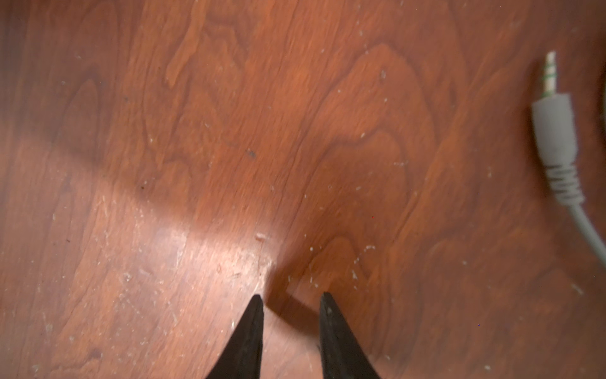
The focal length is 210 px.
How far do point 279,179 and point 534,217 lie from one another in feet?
0.322

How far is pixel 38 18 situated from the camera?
0.374ft

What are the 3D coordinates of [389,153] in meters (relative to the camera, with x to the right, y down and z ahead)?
(0.041, -0.012, 0.086)

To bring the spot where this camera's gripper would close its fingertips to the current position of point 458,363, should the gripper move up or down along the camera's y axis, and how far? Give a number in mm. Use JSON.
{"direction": "down", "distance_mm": 19}

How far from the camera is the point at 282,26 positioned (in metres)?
0.090

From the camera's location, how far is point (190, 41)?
99mm

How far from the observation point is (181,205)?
0.107 metres

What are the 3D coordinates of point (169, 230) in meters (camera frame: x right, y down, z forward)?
(-0.062, 0.022, 0.109)

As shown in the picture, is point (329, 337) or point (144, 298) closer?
point (329, 337)

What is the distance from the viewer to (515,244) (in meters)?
0.081

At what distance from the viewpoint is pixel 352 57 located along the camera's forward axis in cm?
8.6

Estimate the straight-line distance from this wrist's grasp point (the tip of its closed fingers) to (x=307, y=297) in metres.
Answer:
0.010

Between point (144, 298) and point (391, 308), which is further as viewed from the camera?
point (144, 298)

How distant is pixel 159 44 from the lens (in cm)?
10.2

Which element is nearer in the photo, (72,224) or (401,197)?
(401,197)

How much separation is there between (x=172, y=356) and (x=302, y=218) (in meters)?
0.103

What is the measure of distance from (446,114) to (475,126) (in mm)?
11

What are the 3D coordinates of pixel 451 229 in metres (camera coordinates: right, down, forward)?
(0.064, 0.017, 0.084)

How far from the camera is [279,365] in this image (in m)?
0.103

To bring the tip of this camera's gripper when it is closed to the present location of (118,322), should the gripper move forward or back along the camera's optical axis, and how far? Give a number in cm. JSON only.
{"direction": "forward", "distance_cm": 2.7}

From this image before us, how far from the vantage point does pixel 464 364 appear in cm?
8.8

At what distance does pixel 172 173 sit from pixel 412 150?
0.361ft

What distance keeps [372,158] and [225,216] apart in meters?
0.071

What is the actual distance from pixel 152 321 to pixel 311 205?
0.107 metres

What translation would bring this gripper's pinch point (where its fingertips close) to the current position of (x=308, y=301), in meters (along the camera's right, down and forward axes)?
(0.009, 0.000, 0.004)
